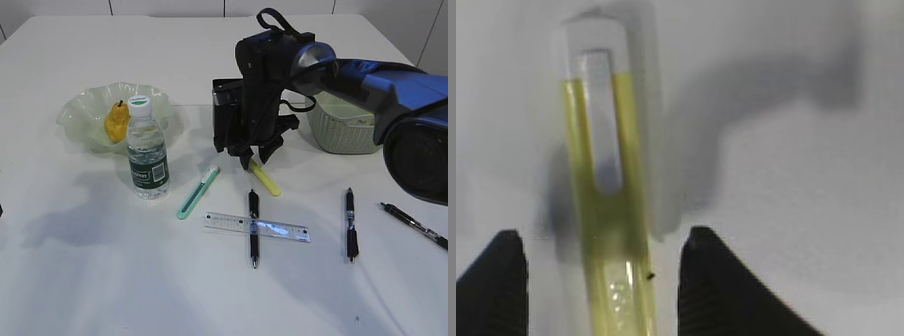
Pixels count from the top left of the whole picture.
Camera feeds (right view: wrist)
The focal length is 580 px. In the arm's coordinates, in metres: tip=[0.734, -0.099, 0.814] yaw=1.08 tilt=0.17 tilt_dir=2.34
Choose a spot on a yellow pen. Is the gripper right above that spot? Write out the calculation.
Yellow pen: at (612, 254)
Where the gripper would land: (595, 219)
Offset right in the image: about 0.004 m
Offset up in the image: about -0.009 m
Image right, in the arm's axes = (cos(yaw), sin(yaw)) = (cos(1.08), sin(1.08)) = (0.471, 0.882)
Image up, in the arm's axes = (-sin(yaw), cos(yaw)) = (-0.882, 0.471)
Move = offset right * image right + offset up * image up = 0.004 * (0.471, 0.882) + (-0.009) * (-0.882, 0.471) = (0.010, -0.001) m
New position = tip + move = (0.734, -0.099) + (0.010, -0.001) = (0.744, -0.100) m
Distance to move = sqrt(0.010^2 + (-0.001)^2) = 0.010 m
Lined up (within 0.02 m)? 0.010 < 0.02, so yes
